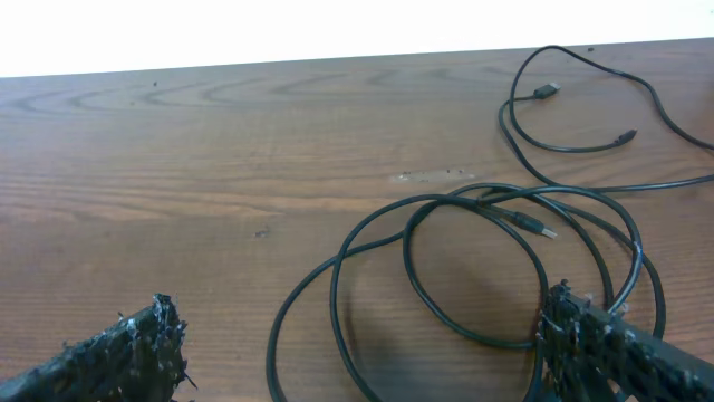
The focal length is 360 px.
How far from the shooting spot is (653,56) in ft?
1.675

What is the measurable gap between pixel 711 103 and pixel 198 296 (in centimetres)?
57.9

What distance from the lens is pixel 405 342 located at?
0.236m

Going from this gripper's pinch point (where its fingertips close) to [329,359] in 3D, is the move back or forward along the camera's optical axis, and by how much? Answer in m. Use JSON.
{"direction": "forward", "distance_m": 0.136}

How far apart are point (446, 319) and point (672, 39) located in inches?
23.73

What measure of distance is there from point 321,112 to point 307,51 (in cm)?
16.5

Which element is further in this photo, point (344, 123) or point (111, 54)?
point (111, 54)

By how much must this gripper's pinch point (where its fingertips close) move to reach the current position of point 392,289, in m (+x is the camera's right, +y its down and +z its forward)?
(0.028, 0.031, 0.170)

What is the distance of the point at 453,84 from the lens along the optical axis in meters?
0.484

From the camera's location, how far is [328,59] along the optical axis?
1.855 ft

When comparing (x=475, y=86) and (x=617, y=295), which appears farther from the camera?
(x=475, y=86)

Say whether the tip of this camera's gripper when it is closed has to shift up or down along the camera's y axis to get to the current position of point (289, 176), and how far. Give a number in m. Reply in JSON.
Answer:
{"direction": "up", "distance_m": 0.057}

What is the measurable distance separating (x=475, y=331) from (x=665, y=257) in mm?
163

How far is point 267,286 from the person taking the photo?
27.3 cm

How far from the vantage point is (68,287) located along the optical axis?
0.285 m

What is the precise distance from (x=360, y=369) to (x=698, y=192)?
13.08 inches

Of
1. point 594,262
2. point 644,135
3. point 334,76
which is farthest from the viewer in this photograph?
point 334,76

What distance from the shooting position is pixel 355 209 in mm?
327

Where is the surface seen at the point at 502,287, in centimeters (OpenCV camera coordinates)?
(10.7, 6.4, 26.0)

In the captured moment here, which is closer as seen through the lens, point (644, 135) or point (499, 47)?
point (644, 135)

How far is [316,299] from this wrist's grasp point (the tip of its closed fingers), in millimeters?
174

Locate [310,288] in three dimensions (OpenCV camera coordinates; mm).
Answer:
(-32, 67, 270)

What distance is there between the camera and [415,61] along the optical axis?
0.543m

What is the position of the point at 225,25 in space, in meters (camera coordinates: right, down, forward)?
(-0.191, -0.261, 0.539)

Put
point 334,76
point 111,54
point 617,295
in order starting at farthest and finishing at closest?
point 111,54
point 334,76
point 617,295

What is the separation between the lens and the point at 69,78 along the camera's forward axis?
1.912ft
